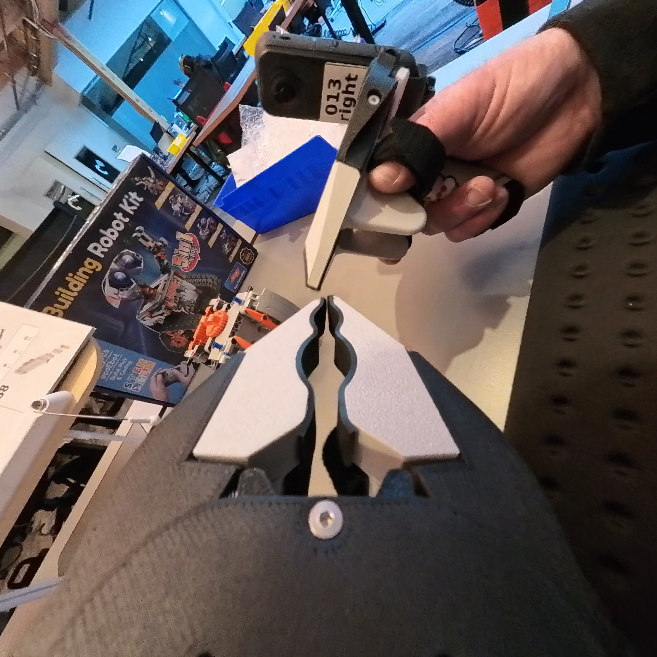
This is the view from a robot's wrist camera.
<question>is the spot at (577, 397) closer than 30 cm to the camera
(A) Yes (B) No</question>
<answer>A</answer>
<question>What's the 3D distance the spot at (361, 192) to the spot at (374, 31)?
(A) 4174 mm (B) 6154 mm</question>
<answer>A</answer>
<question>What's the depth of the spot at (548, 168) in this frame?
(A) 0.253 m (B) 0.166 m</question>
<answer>B</answer>
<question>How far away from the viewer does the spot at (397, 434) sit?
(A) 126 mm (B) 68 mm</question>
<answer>B</answer>
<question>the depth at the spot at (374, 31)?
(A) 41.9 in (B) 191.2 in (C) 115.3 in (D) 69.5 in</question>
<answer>C</answer>
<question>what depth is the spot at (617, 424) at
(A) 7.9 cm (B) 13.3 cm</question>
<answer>B</answer>
